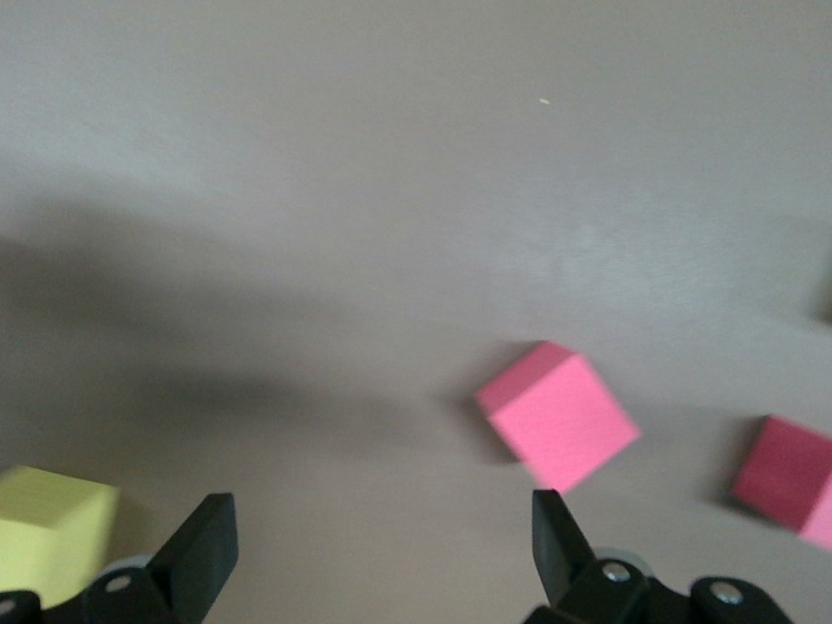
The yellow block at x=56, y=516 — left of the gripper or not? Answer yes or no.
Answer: yes
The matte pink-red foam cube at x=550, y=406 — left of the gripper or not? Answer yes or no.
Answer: no
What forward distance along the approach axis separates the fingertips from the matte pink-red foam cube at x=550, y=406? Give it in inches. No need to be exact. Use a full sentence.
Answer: The fingertips would draw level with the matte pink-red foam cube at x=550, y=406 after a forward move of 4 inches.
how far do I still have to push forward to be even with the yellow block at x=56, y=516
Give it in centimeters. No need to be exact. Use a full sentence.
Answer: The yellow block at x=56, y=516 lies ahead of the gripper tips, along the gripper axis, by 12 centimeters.
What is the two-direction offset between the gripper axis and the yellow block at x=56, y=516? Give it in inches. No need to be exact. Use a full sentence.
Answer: Aligning the claw with the yellow block at x=56, y=516 in the tool frame takes 8 inches to the left and 3 inches down.
